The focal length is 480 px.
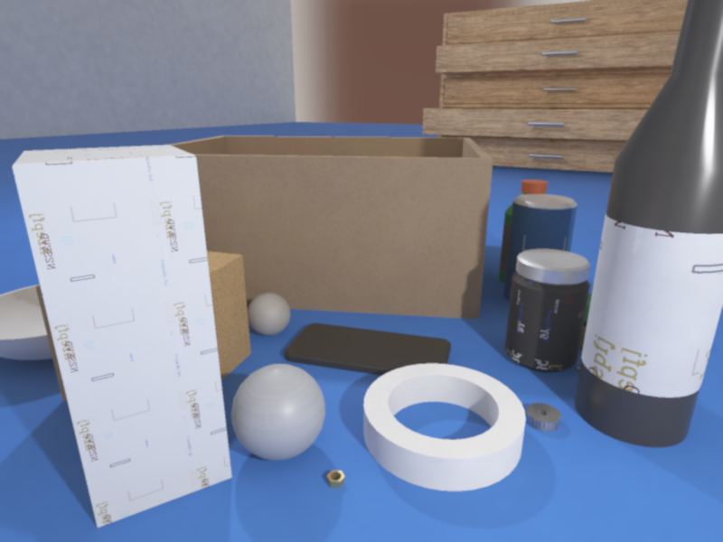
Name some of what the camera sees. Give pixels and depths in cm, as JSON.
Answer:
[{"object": "nut", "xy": [335, 482], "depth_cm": 29.3}, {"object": "box", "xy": [129, 318], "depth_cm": 24.4}, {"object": "ball", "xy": [277, 412], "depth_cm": 29.0}]

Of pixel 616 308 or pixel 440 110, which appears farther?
pixel 440 110

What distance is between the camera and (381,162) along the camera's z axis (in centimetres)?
48.3

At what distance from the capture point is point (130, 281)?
0.783 feet

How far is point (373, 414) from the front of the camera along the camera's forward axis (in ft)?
1.068

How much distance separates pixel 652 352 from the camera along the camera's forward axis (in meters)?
0.309

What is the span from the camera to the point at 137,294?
242 millimetres

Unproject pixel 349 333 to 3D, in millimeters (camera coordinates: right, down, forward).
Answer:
(-12, 61, 473)

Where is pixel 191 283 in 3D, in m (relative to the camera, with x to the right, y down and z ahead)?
(-0.090, 0.006, 0.254)

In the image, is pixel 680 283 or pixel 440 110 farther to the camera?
pixel 440 110

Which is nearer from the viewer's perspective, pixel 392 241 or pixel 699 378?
pixel 699 378

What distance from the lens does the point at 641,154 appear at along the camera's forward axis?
0.290 meters

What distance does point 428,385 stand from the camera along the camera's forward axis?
1.230ft

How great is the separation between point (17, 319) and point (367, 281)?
357 mm

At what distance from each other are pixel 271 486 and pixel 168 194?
18.4 cm

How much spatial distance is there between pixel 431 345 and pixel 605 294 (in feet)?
0.551

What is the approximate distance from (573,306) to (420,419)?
0.157 meters

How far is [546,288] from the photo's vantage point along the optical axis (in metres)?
0.394
